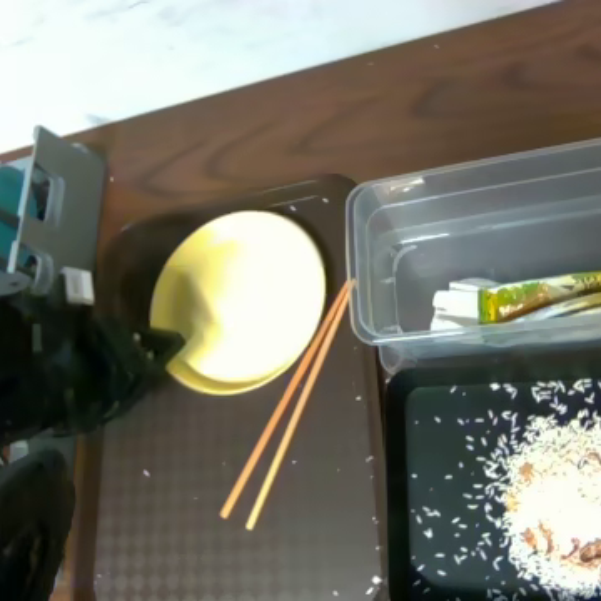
Please report the distance between the fingertips and the wooden chopstick at (x=331, y=318). [centimetres]

41.3 cm.

